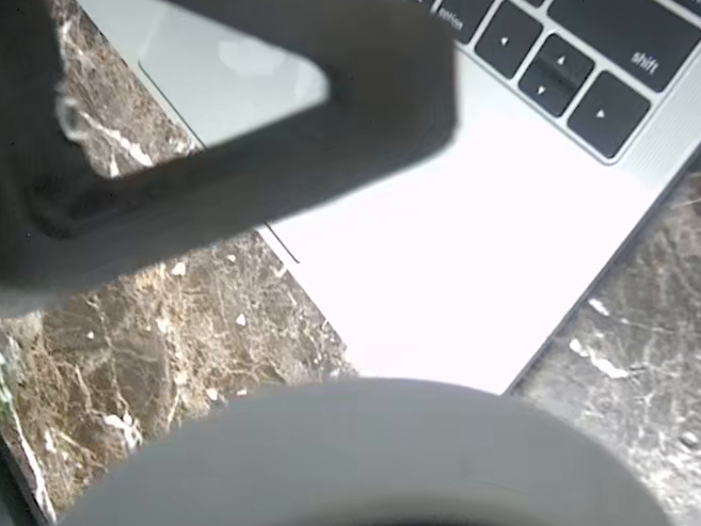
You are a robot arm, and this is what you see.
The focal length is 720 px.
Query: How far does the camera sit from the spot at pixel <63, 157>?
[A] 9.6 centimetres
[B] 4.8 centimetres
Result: A
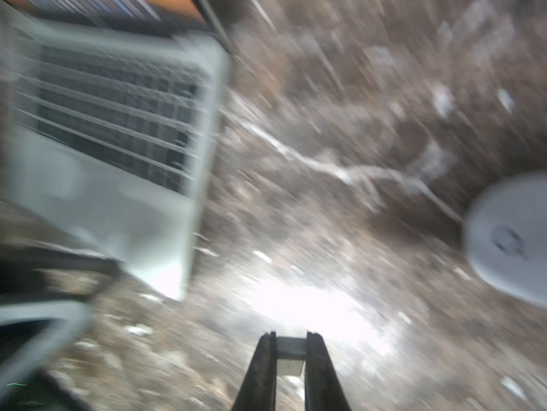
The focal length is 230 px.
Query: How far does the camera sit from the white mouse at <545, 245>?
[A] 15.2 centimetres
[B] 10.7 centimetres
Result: B
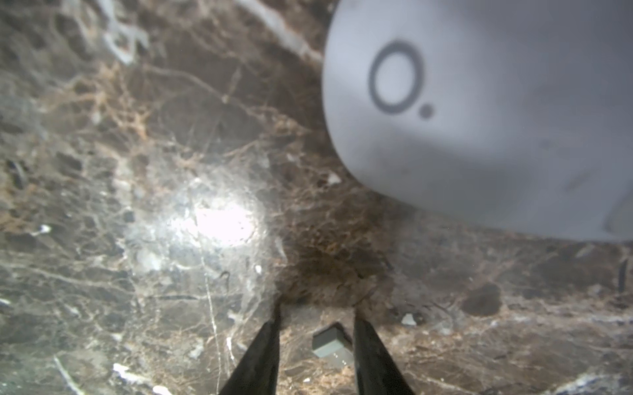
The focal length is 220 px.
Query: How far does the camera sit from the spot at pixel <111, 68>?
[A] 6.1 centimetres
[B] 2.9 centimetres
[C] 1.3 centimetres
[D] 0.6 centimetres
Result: A
